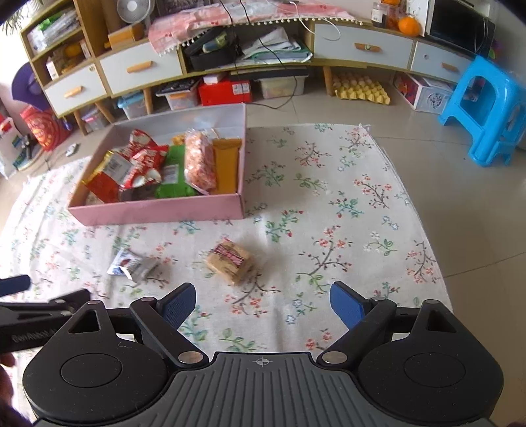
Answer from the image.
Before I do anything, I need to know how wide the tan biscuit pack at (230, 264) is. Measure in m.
0.043

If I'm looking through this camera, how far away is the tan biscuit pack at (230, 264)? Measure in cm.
24.2

